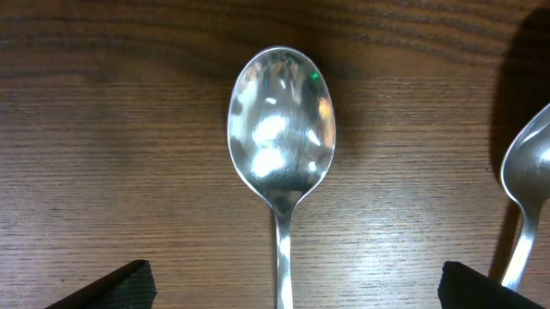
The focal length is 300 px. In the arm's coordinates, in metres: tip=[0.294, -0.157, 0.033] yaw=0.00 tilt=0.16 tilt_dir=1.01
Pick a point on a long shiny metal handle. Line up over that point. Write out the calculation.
Long shiny metal handle: pixel (284, 300)
Spot straight below the gripper: (285, 218)
Offset right in the image ≈ -0.001 m
Offset up in the image ≈ -0.047 m
Image right, in the arm's axes = (cos(yaw), sin(yaw)) = (cos(0.00), sin(0.00)) = (1.000, 0.000)
Image up, in the arm's axes = (-sin(yaw), cos(yaw)) = (0.000, 1.000)
Move = offset right · image right + offset up · image up = -0.001 · (1.000, 0.000) + (-0.047) · (0.000, 1.000) = (-0.001, -0.047) m
Target = tip + move = (0.294, -0.157) + (-0.001, -0.047) = (0.293, -0.204) m
Length of the move = √((-0.001)² + (-0.047)²) = 0.047 m
Lined up before moving (within 0.02 m)? 0.047 ≥ 0.02, so no
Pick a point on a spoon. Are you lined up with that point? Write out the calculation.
Spoon: pixel (547, 158)
Spot straight below the gripper: (285, 218)
Offset right in the image ≈ 0.104 m
Offset up in the image ≈ 0.029 m
Image right, in the arm's axes = (cos(yaw), sin(yaw)) = (cos(0.00), sin(0.00)) = (1.000, 0.000)
Image up, in the arm's axes = (-sin(yaw), cos(yaw)) = (0.000, 1.000)
Move = offset right · image right + offset up · image up = 0.104 · (1.000, 0.000) + 0.029 · (0.000, 1.000) = (0.104, 0.029) m
Target = tip + move = (0.294, -0.157) + (0.104, 0.029) = (0.398, -0.128) m
Length of the move = √(0.104² + 0.029²) = 0.108 m
Lined up (within 0.02 m)? 0.108 ≥ 0.02, so no
